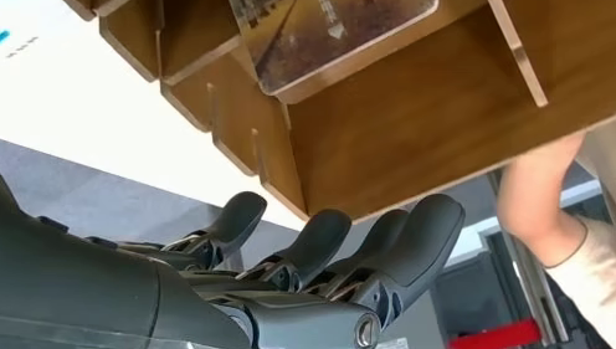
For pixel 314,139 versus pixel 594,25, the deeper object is pixel 314,139.
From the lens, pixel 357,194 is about 207mm away.
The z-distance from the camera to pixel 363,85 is 220mm.
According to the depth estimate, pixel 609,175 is 737mm from the camera.
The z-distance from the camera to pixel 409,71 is 210mm.
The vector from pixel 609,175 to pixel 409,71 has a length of 655mm.
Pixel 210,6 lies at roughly 166mm from the camera.
